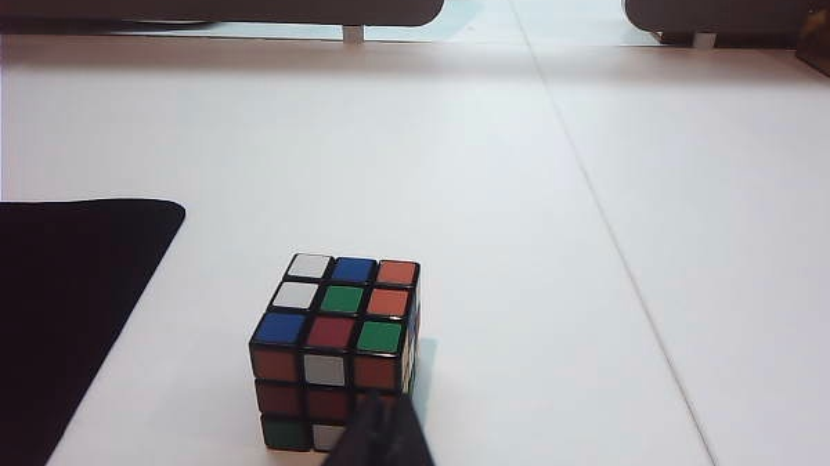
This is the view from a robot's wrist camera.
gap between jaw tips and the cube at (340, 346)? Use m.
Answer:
I estimate 0.143 m.
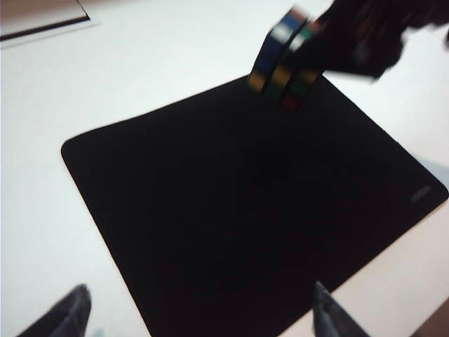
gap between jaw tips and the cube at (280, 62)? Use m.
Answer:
I estimate 0.229 m.
